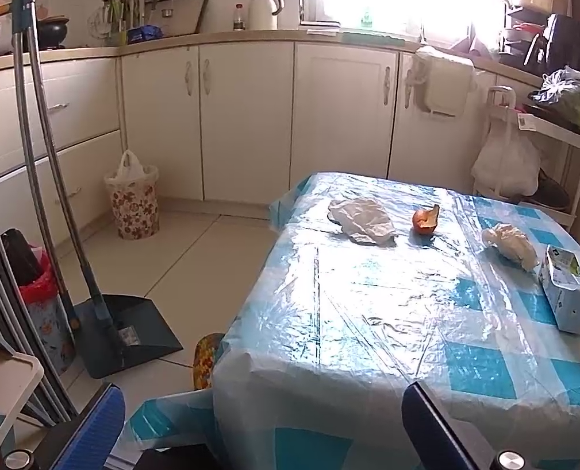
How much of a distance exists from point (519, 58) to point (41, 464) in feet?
5.719

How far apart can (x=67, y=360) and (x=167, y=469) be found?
70.0 cm

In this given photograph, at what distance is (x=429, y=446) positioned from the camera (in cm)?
7.9

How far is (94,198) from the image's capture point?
4.219 feet

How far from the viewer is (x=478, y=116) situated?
1.098 m

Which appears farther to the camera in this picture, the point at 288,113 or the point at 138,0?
the point at 138,0

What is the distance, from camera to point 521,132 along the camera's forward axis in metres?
0.899

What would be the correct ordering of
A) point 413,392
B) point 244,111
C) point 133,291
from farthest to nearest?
point 244,111
point 133,291
point 413,392

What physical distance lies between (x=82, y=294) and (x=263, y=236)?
0.713 metres

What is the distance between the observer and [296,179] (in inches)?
54.70

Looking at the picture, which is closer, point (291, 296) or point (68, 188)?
point (291, 296)

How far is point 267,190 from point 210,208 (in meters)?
0.275

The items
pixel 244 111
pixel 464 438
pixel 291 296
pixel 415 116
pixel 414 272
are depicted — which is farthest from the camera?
pixel 244 111

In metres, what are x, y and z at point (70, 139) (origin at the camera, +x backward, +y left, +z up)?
(-1.104, 0.799, 0.389)

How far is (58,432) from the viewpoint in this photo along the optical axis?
67mm

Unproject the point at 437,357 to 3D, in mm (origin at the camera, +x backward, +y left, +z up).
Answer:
(-231, -109, -86)

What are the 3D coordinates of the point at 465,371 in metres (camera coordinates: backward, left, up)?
(-0.218, -0.129, -0.093)

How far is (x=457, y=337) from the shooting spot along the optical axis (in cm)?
25.5

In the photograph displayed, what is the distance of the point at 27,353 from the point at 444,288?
23.97 inches

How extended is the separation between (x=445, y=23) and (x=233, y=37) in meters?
1.067

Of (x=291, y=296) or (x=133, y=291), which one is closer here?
(x=291, y=296)

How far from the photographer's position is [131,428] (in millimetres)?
303

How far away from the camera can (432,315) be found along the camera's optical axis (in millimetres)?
281
